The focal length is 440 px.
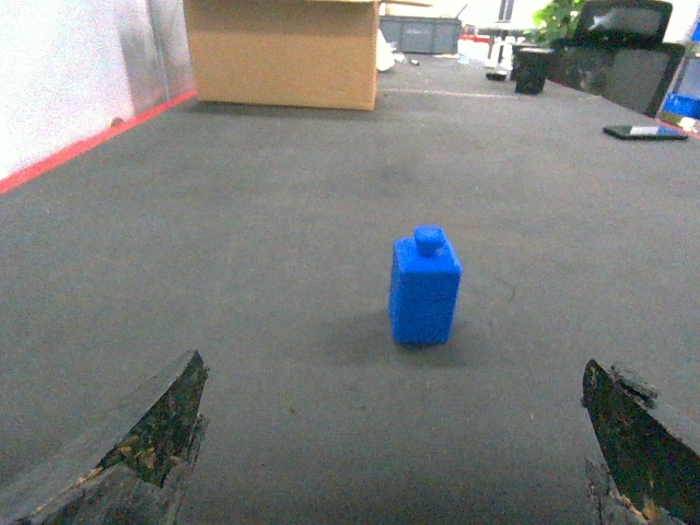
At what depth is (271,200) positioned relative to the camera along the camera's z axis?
1.986 feet

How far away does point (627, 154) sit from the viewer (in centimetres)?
89.0

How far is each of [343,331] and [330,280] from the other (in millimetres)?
80

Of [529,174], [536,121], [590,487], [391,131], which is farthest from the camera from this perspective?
[536,121]

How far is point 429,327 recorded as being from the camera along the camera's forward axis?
1.140 feet

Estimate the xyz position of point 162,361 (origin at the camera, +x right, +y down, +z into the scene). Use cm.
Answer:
(-14.9, 6.6, 33.0)

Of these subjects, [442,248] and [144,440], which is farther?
[442,248]

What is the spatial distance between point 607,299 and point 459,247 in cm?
15.7

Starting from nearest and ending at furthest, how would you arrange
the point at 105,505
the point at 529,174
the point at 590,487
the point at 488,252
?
the point at 105,505 < the point at 590,487 < the point at 488,252 < the point at 529,174

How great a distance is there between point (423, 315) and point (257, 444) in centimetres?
15.0

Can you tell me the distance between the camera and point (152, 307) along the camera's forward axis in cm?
38.5

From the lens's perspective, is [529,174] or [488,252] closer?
[488,252]

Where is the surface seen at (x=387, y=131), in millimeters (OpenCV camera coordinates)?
(58, -307, 957)

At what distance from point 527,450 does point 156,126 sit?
93.2 cm

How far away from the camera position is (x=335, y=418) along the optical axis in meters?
0.295

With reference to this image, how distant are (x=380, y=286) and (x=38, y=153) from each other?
2.111ft

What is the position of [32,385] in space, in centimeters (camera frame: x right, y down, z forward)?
(-23.1, 7.9, 30.8)

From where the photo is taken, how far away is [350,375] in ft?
1.071

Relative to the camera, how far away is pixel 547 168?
0.785m

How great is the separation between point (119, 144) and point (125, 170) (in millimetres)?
152

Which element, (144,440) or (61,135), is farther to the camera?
(61,135)

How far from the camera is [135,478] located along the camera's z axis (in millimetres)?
72

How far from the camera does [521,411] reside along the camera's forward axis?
30.5 cm
